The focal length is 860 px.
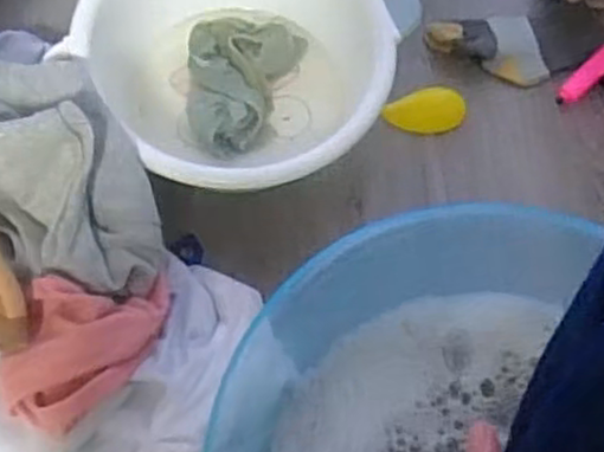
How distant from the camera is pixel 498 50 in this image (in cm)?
78.8

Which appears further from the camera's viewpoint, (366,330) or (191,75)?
(191,75)

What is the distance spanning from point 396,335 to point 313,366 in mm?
65

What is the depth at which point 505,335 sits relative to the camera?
0.635 metres

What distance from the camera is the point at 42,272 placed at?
58.0 centimetres

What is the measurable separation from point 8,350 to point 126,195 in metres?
0.133

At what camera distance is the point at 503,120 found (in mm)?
769

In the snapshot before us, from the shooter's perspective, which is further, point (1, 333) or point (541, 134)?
point (541, 134)

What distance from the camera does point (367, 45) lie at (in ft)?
2.268

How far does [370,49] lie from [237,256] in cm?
20.2

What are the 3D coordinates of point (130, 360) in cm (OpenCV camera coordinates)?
(-11.4, 8.9, 56.9)

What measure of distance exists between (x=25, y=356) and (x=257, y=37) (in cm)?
35.0

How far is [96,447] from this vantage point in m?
0.575

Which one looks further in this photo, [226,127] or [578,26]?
[578,26]

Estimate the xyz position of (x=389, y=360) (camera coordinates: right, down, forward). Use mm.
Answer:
(64, 98, 625)

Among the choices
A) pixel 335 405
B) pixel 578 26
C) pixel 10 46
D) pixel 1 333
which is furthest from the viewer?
pixel 578 26

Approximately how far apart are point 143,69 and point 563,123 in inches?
14.96

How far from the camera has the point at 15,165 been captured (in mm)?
580

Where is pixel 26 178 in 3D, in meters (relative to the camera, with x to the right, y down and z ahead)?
(-0.191, -0.033, 0.595)

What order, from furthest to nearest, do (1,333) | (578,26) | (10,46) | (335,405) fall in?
(578,26) → (10,46) → (335,405) → (1,333)

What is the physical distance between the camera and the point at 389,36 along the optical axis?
2.241 feet

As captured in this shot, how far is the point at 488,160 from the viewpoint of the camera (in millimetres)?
753

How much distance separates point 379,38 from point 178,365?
303 millimetres
